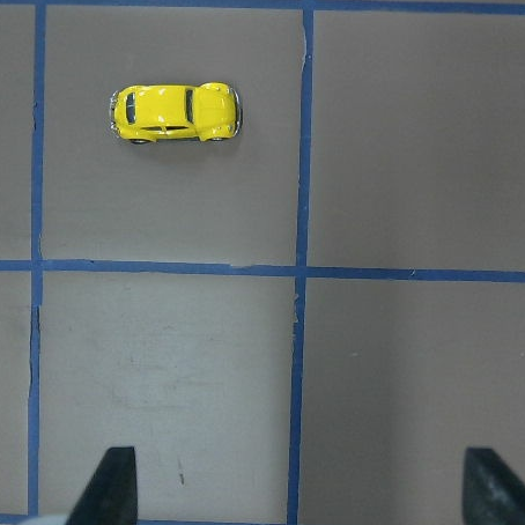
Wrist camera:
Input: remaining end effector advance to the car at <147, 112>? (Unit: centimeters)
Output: 31
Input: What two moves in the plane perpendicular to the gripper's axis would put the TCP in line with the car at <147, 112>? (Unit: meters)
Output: left by 0.10, up by 0.16
